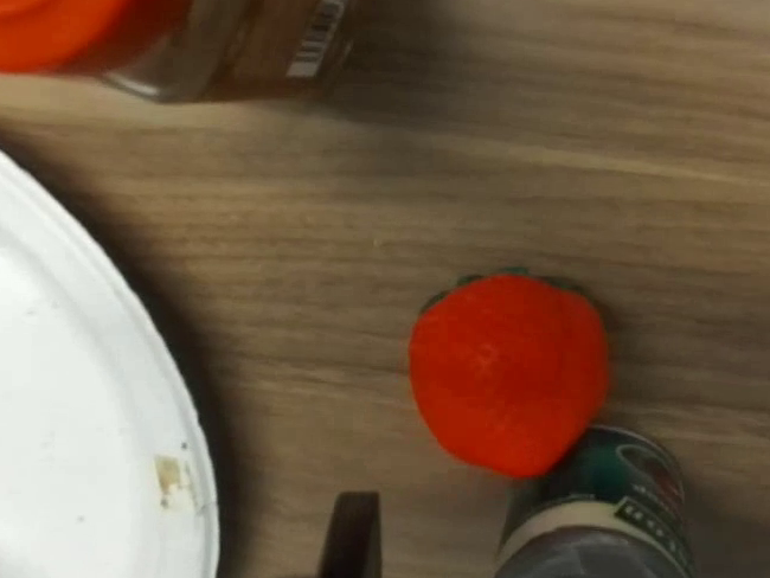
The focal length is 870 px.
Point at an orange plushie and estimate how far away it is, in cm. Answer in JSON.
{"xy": [508, 338], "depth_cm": 18.0}
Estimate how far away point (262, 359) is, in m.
0.23
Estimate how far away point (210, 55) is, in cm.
13.6
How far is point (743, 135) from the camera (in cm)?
19.5
